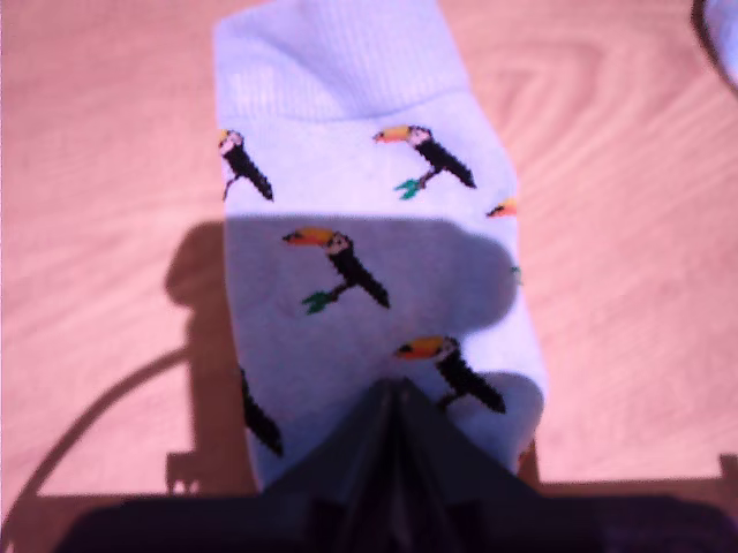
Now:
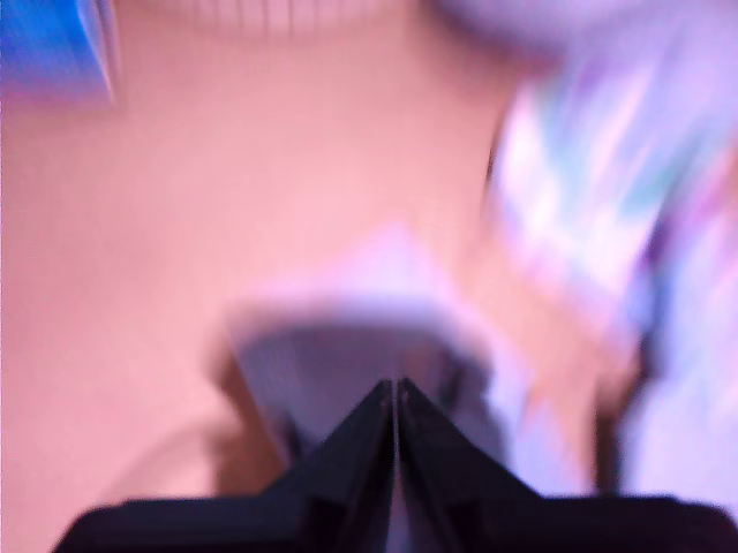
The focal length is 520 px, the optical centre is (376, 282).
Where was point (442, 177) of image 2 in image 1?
out of view
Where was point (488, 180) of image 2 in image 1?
out of view
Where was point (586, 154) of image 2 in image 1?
out of view
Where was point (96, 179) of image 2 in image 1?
out of view
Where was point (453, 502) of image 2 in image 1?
on the gripper
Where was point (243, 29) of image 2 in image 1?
out of view
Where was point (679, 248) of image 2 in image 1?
out of view
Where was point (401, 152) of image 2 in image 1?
out of view
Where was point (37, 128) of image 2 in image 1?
out of view
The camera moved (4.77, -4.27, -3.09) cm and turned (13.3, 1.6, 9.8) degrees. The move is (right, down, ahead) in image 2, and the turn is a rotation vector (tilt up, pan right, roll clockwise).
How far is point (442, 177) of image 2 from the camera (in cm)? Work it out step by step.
Same point in image 1: out of view, so can't triangulate
Estimated depth ≈ 22.6 cm
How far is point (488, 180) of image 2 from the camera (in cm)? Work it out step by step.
Same point in image 1: out of view, so can't triangulate
Estimated depth ≈ 22.4 cm
